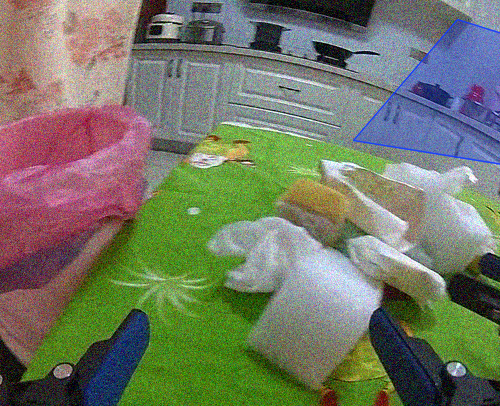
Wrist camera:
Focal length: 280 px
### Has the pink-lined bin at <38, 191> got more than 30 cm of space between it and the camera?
no

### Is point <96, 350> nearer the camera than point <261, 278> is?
yes

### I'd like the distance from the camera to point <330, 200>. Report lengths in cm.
19.9 cm

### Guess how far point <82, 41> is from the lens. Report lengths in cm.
42.2 cm

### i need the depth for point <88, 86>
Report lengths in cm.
49.4 cm

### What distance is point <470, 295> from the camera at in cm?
11.7 cm

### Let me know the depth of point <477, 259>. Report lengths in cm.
23.7 cm

